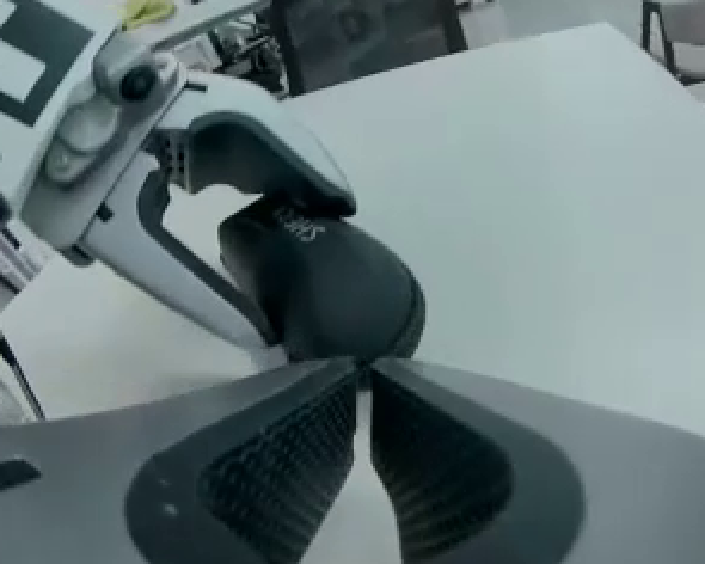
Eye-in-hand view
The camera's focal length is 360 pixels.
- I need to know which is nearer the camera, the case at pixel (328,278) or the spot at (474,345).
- The case at pixel (328,278).
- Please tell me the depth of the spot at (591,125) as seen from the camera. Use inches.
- It's 9.5 inches away.
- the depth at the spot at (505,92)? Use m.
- Estimated at 0.329 meters.
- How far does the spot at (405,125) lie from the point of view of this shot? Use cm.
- About 36.3 centimeters from the camera.
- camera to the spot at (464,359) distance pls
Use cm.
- Its depth is about 17.7 centimeters.
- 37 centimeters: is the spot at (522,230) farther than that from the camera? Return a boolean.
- False
